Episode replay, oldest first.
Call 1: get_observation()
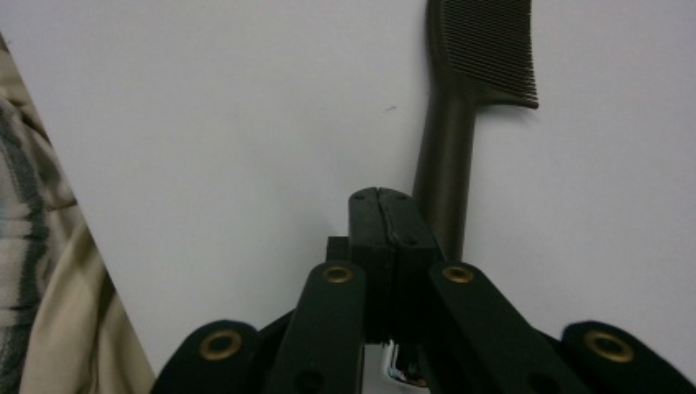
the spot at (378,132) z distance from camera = 14.8 cm
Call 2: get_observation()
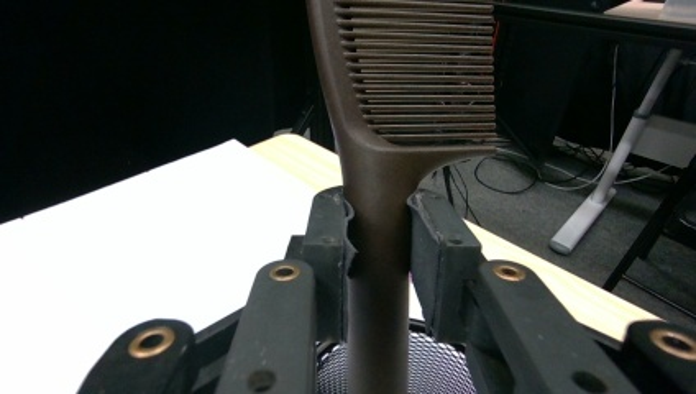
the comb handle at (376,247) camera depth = 8.7 cm
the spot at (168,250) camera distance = 32.9 cm
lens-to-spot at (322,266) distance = 7.0 cm
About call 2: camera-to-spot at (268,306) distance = 5.7 cm
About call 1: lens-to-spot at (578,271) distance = 12.7 cm
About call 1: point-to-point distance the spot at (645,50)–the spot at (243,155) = 19.9 cm
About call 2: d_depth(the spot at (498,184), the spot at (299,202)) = 121.9 cm
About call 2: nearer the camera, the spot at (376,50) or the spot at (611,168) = the spot at (376,50)
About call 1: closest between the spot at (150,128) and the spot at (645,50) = the spot at (150,128)
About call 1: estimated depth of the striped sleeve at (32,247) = 12.9 cm
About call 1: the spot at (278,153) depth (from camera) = 14.1 cm
